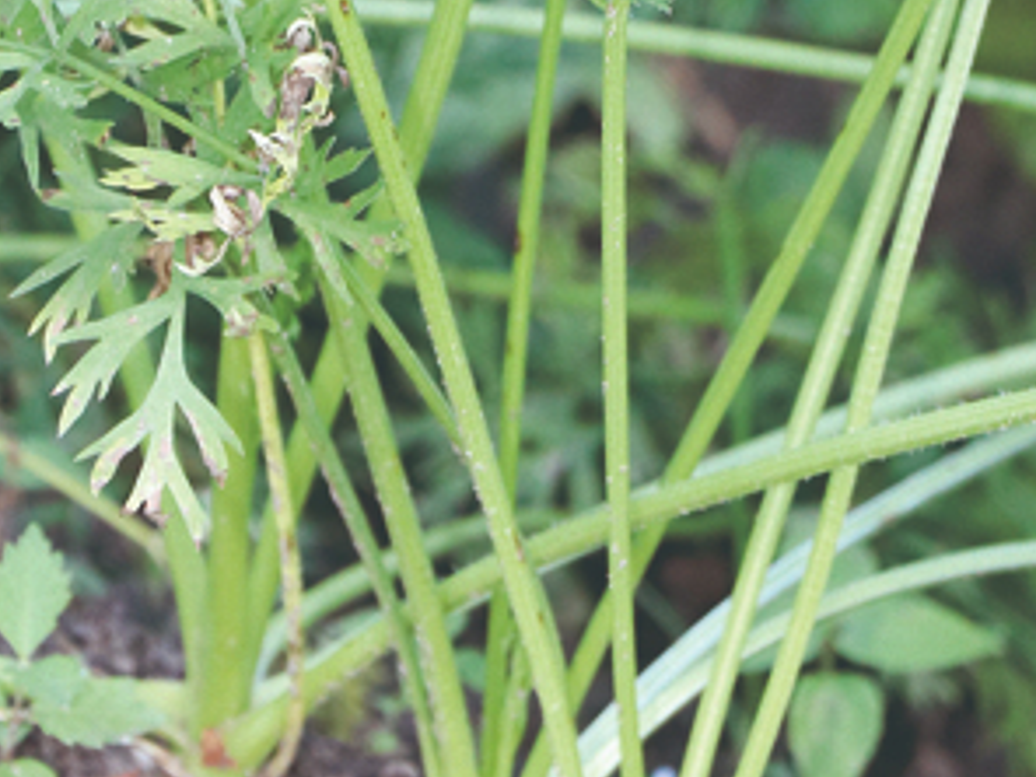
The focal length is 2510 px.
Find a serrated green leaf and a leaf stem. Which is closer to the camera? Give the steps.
Serrated green leaf: pixel (152, 411), depth: about 34.8 cm
Leaf stem: pixel (862, 68), depth: about 44.4 cm
Compare the depths: 34.8 < 44.4
Answer: serrated green leaf
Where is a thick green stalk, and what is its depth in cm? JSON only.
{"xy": [796, 470], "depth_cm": 37.3}
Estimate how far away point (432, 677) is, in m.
0.400
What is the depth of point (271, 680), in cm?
44.5
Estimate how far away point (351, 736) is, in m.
0.505
